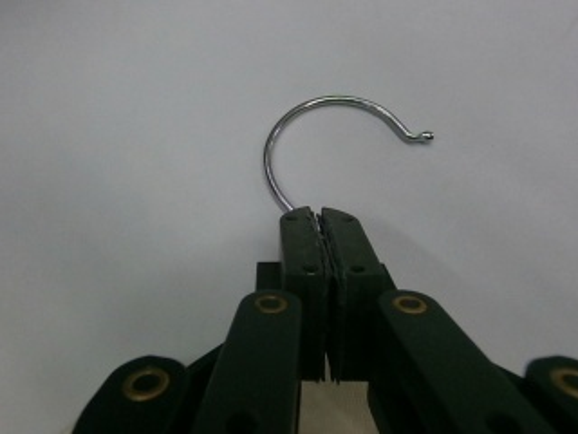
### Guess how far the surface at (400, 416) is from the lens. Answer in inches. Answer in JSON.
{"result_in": 2.5}

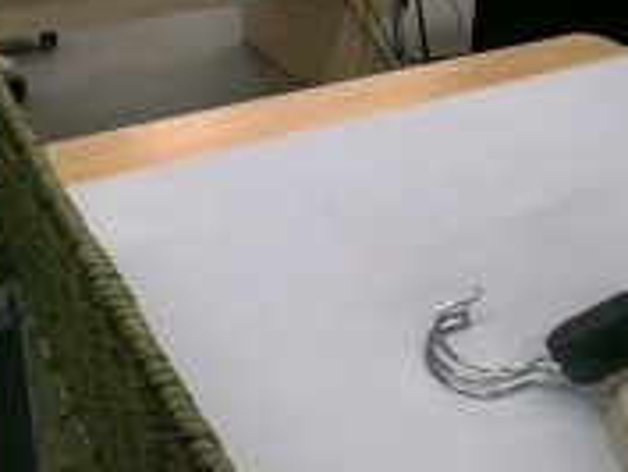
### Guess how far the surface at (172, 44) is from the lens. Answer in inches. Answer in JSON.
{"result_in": 89.7}

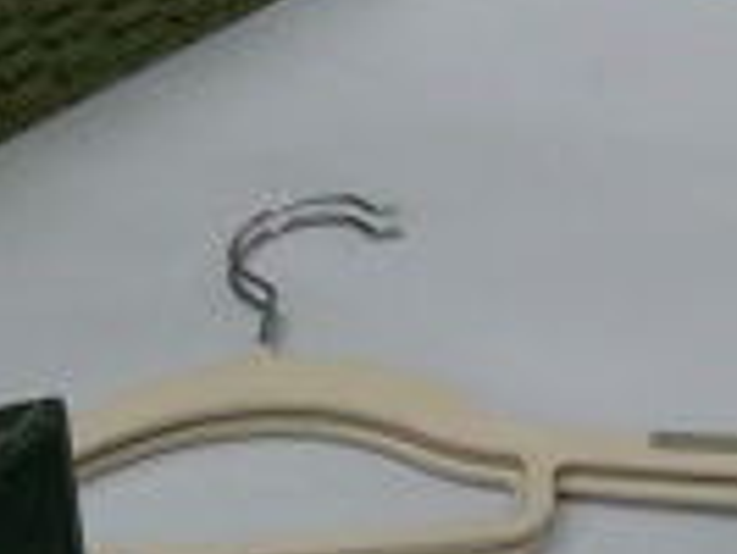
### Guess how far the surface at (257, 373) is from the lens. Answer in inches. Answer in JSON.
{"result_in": 12.7}

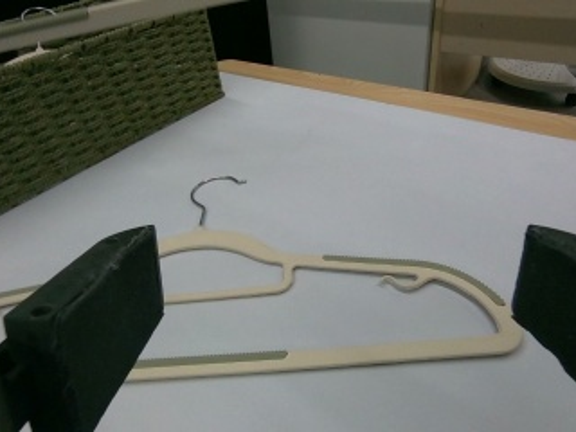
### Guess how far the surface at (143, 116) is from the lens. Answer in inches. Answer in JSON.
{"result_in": 18.3}

